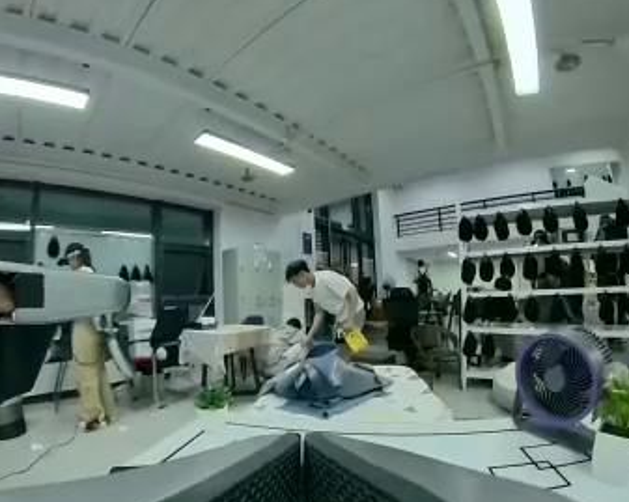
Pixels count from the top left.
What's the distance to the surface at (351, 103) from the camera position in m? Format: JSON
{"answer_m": 2.8}

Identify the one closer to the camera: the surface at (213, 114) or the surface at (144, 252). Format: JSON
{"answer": "surface at (213, 114)"}

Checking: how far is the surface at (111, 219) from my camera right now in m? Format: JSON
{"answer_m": 3.5}

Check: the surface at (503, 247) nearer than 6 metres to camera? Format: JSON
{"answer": true}

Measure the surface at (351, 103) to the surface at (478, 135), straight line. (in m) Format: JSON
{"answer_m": 1.7}

